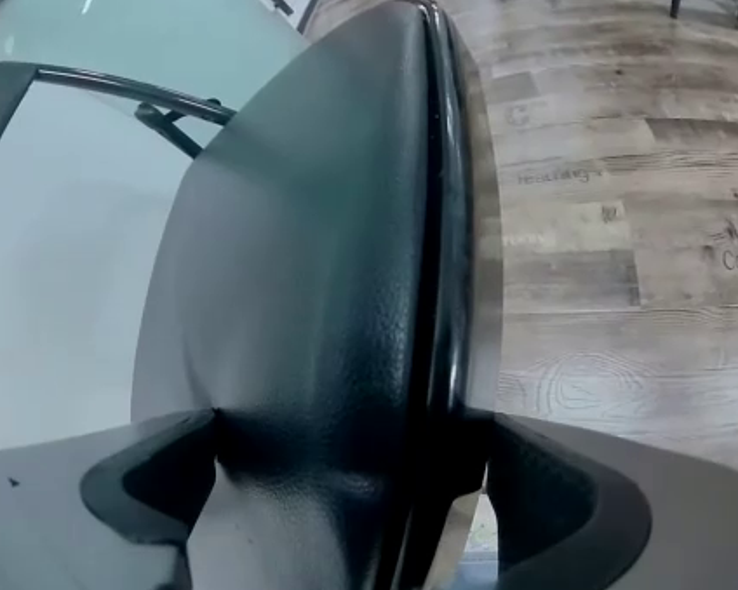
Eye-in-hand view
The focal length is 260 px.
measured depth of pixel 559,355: 397 millimetres
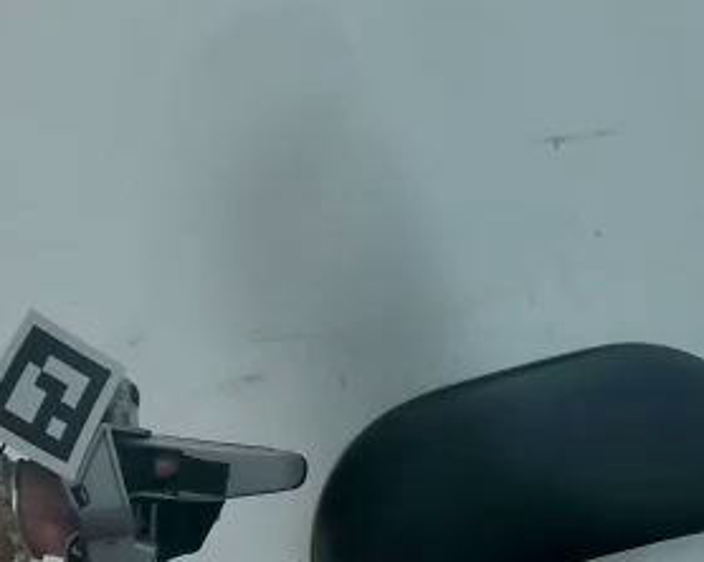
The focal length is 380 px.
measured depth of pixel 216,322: 416 millimetres
